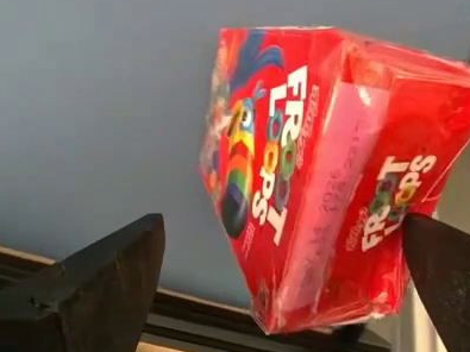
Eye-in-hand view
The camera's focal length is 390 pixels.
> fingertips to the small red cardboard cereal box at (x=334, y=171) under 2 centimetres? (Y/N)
N.
